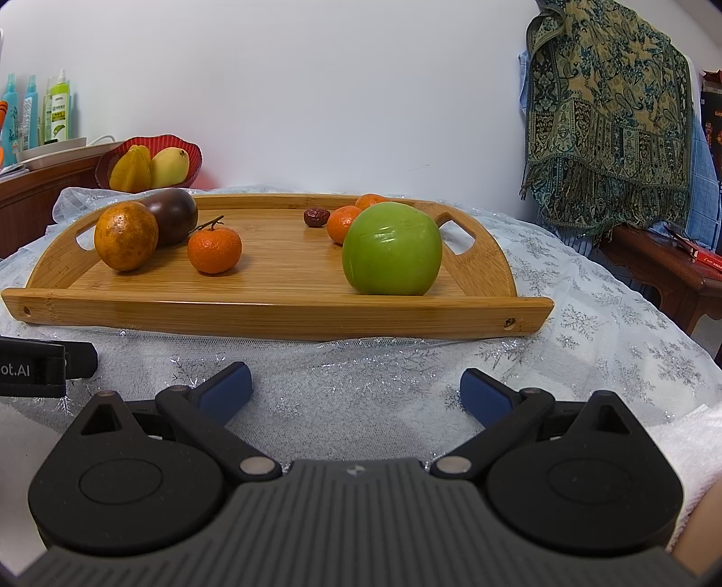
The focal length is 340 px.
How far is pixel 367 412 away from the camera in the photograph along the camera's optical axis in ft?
0.470

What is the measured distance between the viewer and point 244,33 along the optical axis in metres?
0.545

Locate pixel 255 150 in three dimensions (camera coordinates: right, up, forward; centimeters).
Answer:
(-22.4, 30.2, 66.7)

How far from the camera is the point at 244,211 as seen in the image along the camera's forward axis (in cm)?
37.5

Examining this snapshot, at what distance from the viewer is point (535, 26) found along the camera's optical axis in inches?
20.44

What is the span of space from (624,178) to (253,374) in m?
0.838

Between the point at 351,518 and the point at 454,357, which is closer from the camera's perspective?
the point at 351,518

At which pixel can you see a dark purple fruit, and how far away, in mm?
[173, 214], 250 mm

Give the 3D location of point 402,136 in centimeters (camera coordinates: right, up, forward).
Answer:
(9.6, 32.8, 67.0)

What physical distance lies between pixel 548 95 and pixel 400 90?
1.132 feet

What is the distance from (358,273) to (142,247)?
156mm

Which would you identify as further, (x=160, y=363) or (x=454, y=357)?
(x=454, y=357)

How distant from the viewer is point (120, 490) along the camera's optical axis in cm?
4.0

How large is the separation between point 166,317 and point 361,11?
72.5cm

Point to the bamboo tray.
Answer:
[279, 312]

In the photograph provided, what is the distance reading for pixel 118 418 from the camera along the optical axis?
63mm

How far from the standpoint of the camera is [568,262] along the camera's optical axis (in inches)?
13.39

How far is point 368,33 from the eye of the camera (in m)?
0.564

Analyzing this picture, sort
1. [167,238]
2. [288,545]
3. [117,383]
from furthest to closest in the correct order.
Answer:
[167,238] → [117,383] → [288,545]
